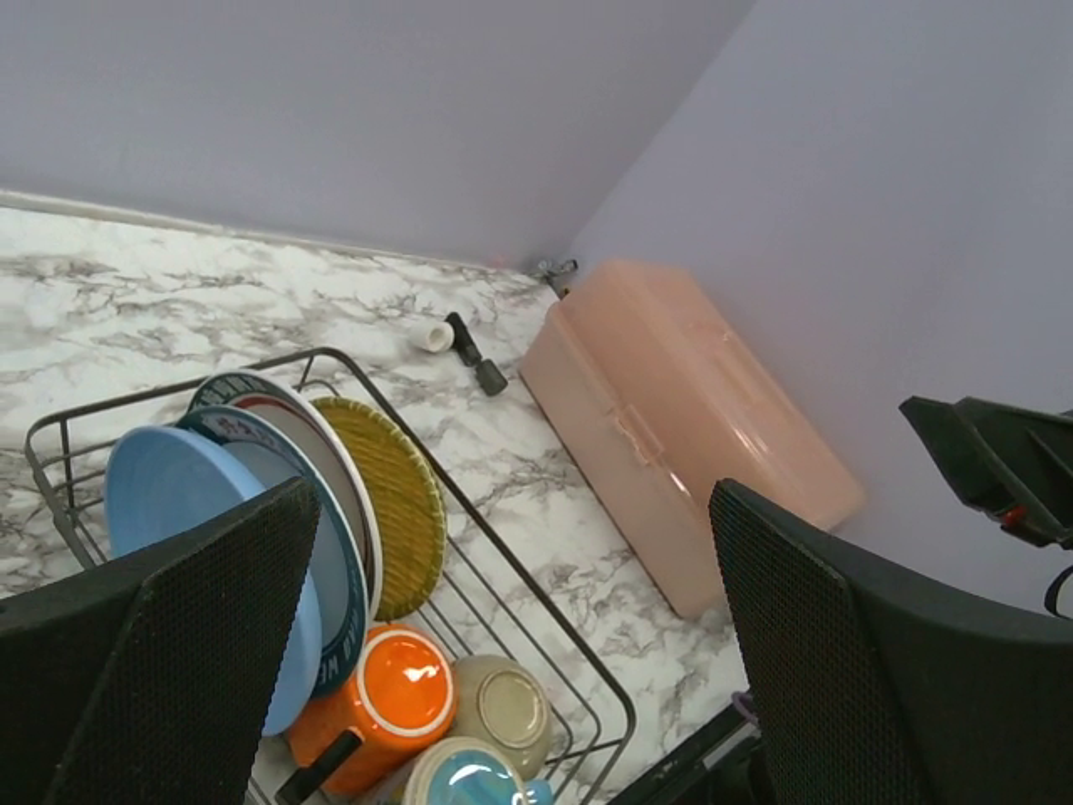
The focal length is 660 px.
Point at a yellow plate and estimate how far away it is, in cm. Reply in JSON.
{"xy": [396, 473], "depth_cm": 47.7}
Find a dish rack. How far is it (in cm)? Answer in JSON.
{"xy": [490, 607], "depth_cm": 63.6}
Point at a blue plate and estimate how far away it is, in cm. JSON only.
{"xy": [170, 478], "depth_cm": 38.6}
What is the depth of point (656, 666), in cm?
71.3
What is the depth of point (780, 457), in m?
0.714
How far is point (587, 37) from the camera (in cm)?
80.6
